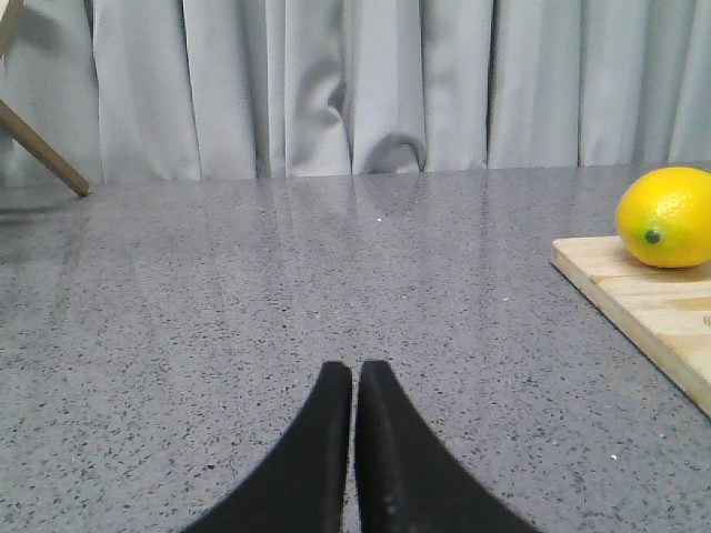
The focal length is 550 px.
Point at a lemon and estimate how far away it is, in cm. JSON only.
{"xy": [666, 217], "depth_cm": 32.7}
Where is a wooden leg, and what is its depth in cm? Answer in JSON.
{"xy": [44, 150], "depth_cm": 59.6}
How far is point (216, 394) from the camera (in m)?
0.28
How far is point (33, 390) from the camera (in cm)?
29.0
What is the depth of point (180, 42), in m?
0.68
